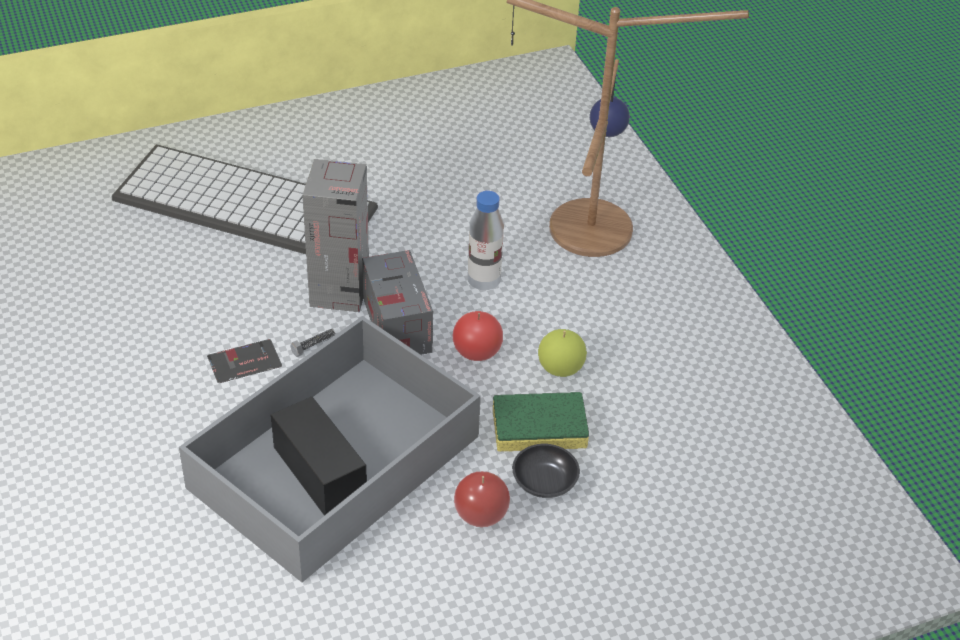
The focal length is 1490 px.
What is the depth value of the bottle at x=485, y=242? Tell me briefly. Answer: 6.5 feet, roughly.
the depth at the box at x=317, y=453? Tell me briefly. Answer: 5.7 feet, roughly.
i need the depth for pixel x=309, y=457
Tell me briefly. Answer: 5.7 feet from the camera.
